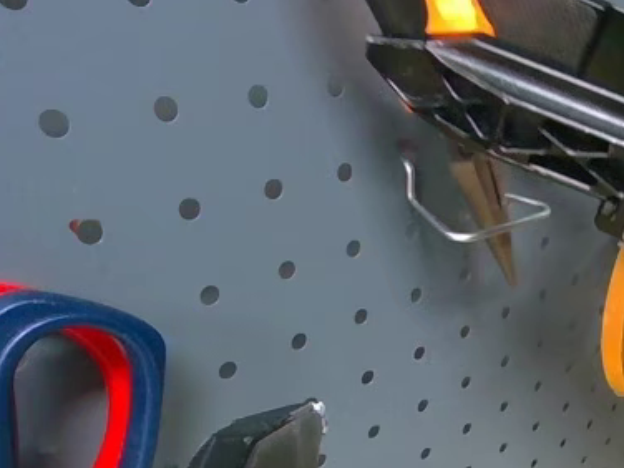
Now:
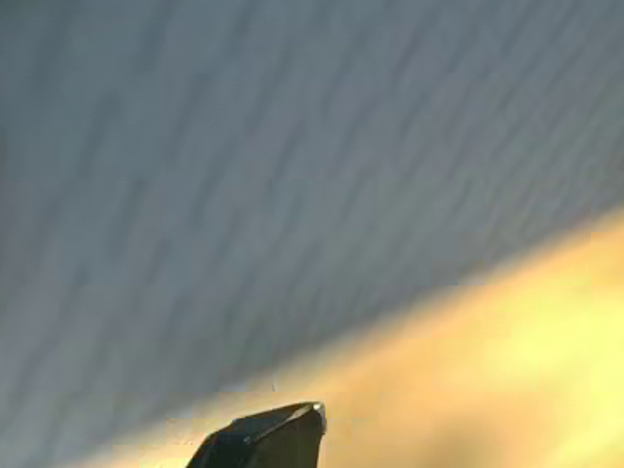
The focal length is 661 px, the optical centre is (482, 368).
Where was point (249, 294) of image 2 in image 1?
out of view
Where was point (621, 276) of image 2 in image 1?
out of view
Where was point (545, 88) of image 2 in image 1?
out of view
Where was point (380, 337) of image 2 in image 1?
out of view
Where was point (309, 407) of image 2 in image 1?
on the gripper
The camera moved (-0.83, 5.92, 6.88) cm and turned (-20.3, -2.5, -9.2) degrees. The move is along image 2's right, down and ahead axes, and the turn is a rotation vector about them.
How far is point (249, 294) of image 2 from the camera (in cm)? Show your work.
In image 1: out of view, so can't triangulate
Depth by eye ≈ 23.7 cm
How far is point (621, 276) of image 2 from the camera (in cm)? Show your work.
In image 1: out of view, so can't triangulate
Depth by eye ≈ 34.0 cm
